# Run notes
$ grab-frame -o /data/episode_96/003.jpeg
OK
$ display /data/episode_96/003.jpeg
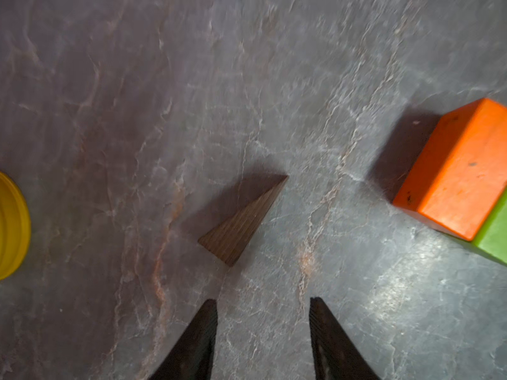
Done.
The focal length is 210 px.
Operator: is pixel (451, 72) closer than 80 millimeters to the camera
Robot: No
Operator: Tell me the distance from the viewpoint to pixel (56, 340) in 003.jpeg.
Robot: 187 millimeters
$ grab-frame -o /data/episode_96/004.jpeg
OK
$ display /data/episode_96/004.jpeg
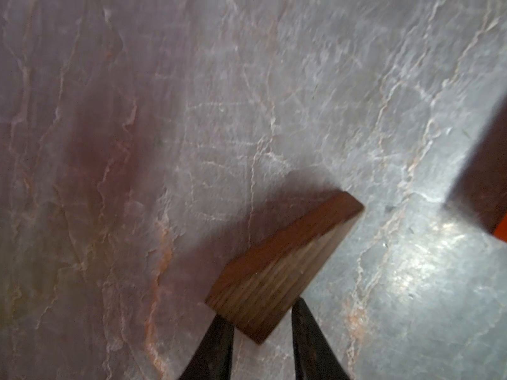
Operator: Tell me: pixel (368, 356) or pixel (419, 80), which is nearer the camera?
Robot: Pixel (419, 80)
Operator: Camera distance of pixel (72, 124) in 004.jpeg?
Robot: 114 millimeters
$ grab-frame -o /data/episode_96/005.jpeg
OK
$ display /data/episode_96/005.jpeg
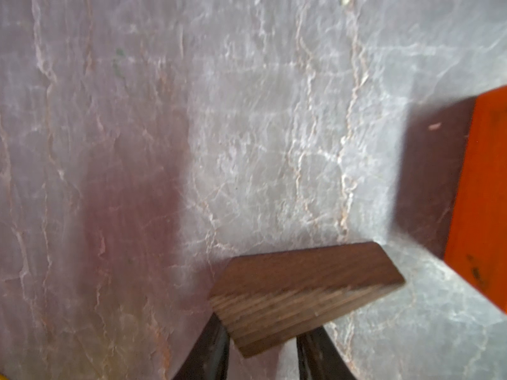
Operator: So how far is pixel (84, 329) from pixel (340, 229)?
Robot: 164 millimeters
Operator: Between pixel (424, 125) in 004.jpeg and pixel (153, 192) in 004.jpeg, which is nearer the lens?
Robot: Pixel (424, 125) in 004.jpeg
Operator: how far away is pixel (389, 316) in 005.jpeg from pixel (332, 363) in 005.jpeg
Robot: 48 millimeters
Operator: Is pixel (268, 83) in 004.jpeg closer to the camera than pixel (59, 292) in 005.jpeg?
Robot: Yes
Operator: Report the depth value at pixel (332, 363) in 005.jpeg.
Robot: 60 millimeters
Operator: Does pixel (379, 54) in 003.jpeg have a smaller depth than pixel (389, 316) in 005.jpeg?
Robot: No
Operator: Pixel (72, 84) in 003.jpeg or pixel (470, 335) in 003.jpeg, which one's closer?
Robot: Pixel (470, 335) in 003.jpeg
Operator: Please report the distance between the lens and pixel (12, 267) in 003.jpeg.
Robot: 185 millimeters
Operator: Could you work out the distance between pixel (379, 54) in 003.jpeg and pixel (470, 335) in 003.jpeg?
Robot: 175 millimeters
